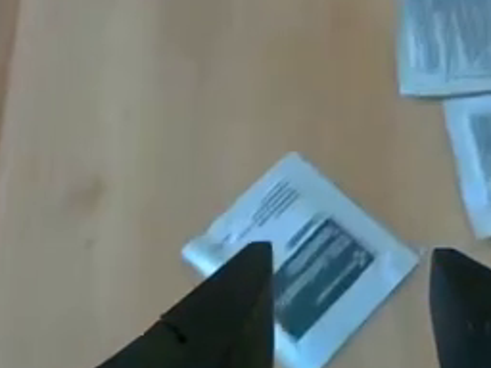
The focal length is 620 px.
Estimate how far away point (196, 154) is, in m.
0.214
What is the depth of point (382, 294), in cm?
19.5
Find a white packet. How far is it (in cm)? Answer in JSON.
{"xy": [342, 261], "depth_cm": 19.9}
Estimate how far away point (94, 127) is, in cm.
21.7
